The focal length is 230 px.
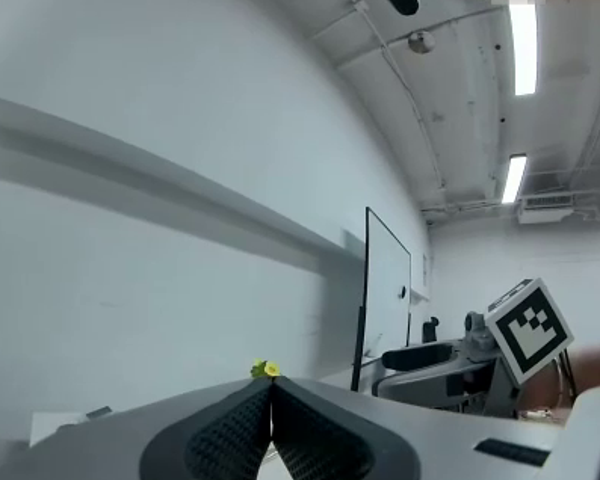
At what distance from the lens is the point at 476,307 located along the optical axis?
3892 mm

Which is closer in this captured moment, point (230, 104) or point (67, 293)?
point (67, 293)

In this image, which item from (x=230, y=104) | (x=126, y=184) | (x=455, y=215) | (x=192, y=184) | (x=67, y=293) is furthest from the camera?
(x=455, y=215)

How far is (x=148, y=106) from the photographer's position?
53.6 centimetres

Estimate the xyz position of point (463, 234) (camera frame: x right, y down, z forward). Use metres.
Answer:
(3.522, -0.161, 4.496)

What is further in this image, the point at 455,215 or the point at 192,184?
the point at 455,215

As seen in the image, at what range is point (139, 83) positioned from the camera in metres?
0.513

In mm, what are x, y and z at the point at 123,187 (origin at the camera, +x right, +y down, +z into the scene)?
(-553, -178, 591)

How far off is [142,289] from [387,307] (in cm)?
144.4

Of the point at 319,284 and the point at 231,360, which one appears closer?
the point at 231,360

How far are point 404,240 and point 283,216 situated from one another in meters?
2.299

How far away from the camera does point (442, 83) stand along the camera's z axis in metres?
2.091

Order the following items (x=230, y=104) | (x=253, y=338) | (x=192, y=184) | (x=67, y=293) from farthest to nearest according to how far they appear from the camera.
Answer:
1. (x=253, y=338)
2. (x=230, y=104)
3. (x=192, y=184)
4. (x=67, y=293)

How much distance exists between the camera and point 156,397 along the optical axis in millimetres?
566

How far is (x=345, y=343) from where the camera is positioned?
5.290 ft

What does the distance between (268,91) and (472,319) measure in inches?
46.11

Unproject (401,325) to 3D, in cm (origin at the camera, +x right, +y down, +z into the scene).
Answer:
(86.4, 69.9, 178.6)

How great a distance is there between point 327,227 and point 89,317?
111.0cm

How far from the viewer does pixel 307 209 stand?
111.5 cm

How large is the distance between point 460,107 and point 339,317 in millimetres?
2830

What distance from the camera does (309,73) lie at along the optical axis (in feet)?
4.566

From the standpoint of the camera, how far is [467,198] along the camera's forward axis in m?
4.147
